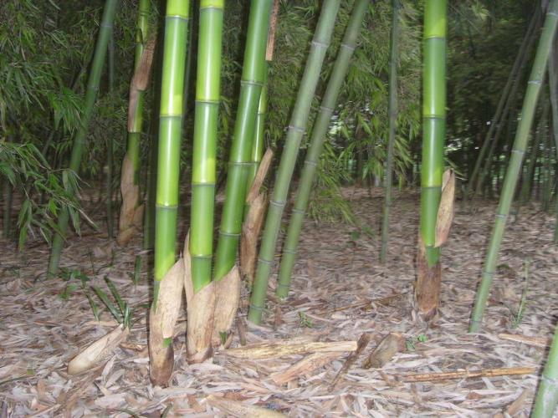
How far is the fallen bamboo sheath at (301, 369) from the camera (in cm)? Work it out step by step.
Edges: (275, 384), (339, 352)
Actual size ≈ 19.9 cm
Size in pixels = √((339 - 275)² + (384 - 352)²) = 72 px
Focal length ≈ 510 px
Distance = focal length × actual size / size in pixels = 510 × 19.9 / 72 = 141.0 cm
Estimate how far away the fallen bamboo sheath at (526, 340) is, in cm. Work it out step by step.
Edges: (498, 335), (548, 343)
Actual size ≈ 16.0 cm
Size in pixels = √((548 - 498)² + (343 - 335)²) = 51 px
Distance = focal length × actual size / size in pixels = 510 × 16.0 / 51 = 160.0 cm
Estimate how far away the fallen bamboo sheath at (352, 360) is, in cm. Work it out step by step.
Edges: (368, 333), (331, 390)
Actual size ≈ 20.1 cm
Size in pixels = √((368 - 331)² + (390 - 333)²) = 68 px
Distance = focal length × actual size / size in pixels = 510 × 20.1 / 68 = 150.8 cm
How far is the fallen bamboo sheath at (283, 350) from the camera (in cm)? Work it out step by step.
Edges: (224, 353), (357, 343)
Actual size ≈ 39.1 cm
Size in pixels = √((357 - 224)² + (353 - 343)²) = 133 px
Distance = focal length × actual size / size in pixels = 510 × 39.1 / 133 = 149.9 cm
